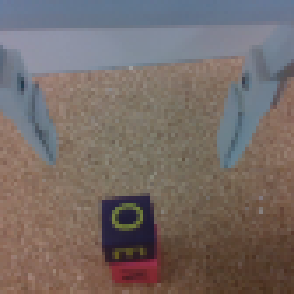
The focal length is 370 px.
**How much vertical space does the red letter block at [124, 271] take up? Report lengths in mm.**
36

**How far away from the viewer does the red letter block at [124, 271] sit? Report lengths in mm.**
263

